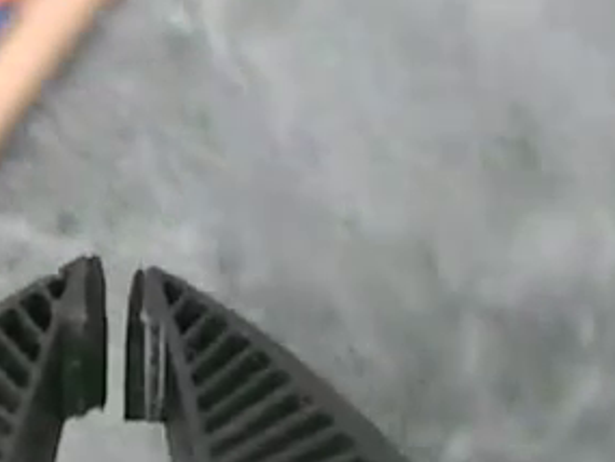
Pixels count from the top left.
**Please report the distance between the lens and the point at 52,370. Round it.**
4 inches

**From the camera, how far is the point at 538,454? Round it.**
9 inches

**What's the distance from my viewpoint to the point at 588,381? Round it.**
9 inches

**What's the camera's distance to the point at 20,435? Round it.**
4 inches

